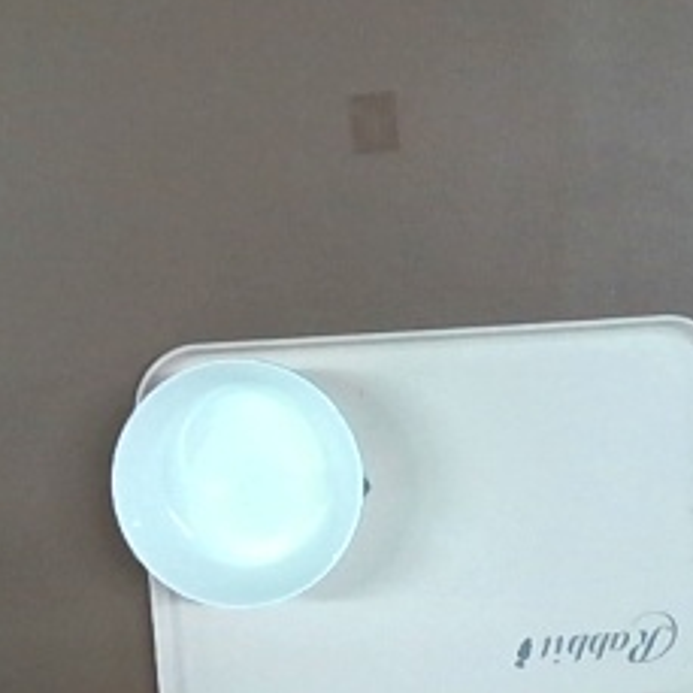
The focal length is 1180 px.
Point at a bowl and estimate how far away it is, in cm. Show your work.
Position in the image: (237, 461)
Edges: (113, 484), (364, 484)
Size in the image = 364 − 113 = 251 px
Real size ≈ 12.0 cm
Distance from the camera = focal length × real size ÷ size in the image = 1180 × 12.0 ÷ 251 = 56.4 cm
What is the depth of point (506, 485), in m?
0.608
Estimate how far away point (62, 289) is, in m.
0.597
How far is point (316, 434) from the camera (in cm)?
57.3
